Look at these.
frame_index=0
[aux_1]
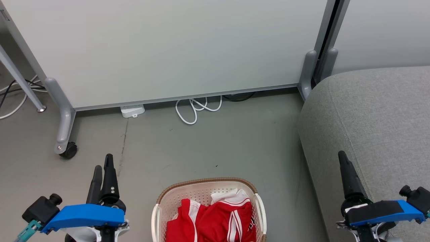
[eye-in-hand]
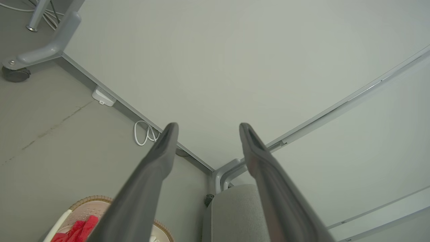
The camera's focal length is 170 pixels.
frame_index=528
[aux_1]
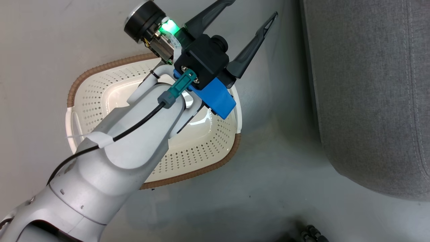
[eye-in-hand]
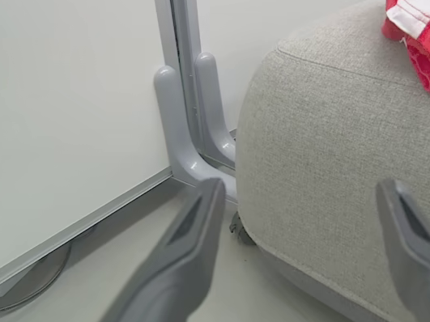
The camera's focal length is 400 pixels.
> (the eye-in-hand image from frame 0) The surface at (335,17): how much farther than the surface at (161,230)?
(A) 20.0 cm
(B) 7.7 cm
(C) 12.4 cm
C
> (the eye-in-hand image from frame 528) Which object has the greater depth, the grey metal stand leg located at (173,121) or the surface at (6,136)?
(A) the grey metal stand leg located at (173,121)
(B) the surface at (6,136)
A
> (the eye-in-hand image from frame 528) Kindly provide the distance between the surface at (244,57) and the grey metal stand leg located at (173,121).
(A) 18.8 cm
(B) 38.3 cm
A
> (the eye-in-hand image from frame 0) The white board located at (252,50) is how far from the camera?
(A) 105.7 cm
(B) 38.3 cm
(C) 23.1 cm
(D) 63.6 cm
D
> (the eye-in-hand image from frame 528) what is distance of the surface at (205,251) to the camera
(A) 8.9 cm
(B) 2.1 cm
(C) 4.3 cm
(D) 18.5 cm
A
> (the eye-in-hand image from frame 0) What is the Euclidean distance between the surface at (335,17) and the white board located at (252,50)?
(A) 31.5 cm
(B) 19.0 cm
A
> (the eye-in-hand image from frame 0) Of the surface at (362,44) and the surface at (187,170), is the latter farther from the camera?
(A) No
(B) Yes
B
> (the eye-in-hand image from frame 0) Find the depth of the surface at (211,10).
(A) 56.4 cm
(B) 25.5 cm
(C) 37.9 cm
A
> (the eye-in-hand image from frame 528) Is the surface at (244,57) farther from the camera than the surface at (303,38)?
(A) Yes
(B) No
A
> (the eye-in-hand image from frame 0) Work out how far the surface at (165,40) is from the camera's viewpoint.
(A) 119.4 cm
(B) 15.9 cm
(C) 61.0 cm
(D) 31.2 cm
C
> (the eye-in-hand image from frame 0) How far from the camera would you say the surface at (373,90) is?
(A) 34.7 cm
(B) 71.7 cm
B
